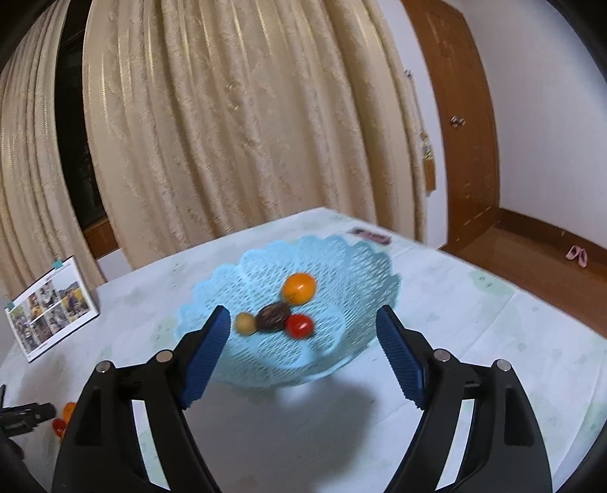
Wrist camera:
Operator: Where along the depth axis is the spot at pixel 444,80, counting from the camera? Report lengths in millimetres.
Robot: 956 millimetres
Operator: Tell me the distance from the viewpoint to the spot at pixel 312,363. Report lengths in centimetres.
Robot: 18.5 centimetres
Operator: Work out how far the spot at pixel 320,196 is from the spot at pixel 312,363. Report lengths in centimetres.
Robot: 69.9 centimetres
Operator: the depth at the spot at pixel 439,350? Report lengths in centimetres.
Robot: 7.1 centimetres
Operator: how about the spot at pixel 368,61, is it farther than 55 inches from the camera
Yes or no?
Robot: no
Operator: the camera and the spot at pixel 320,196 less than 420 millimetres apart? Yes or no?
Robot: no
